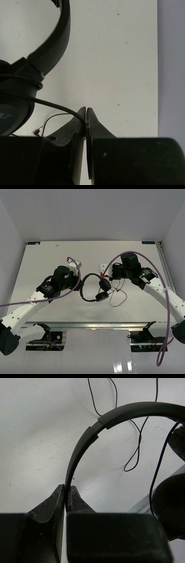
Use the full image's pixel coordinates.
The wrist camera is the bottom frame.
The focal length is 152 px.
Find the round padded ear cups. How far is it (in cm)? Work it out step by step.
Position in the image: (176, 501)
Endpoints: (175, 474), (175, 538)
Apparent size = 538 - 474 = 64 px
Real size ≈ 7.0 cm
Depth = focal length × real size / apparent size = 152 × 7.0 / 64 = 16.6 cm
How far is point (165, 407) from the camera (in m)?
0.103
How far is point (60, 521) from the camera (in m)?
0.095
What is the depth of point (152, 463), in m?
0.416
